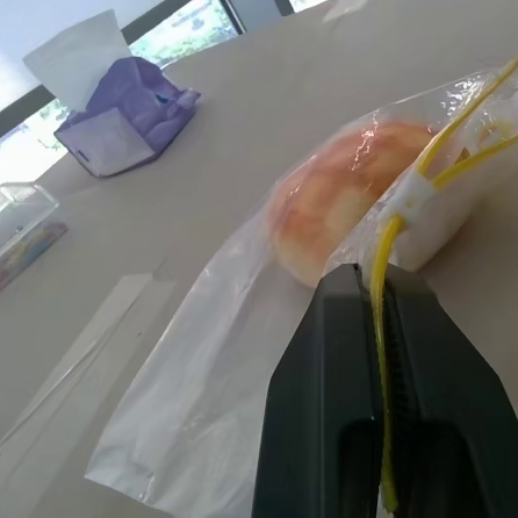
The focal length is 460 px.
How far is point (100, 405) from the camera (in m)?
0.212
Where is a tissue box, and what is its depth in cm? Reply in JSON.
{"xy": [137, 112], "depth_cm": 42.1}
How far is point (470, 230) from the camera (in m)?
0.190
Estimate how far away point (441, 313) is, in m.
0.073
